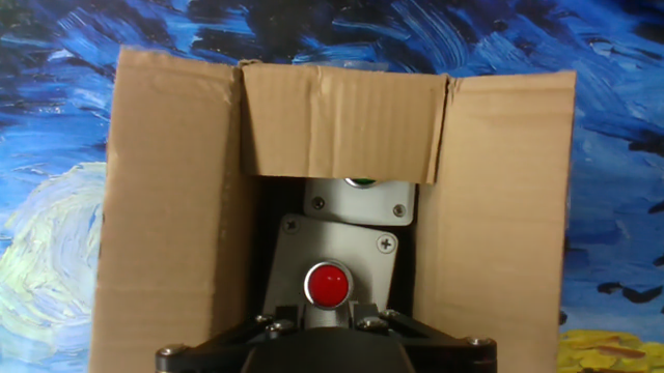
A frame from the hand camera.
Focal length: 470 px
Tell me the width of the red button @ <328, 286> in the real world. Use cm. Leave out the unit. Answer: 2.4
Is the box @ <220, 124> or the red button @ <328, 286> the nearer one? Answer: box
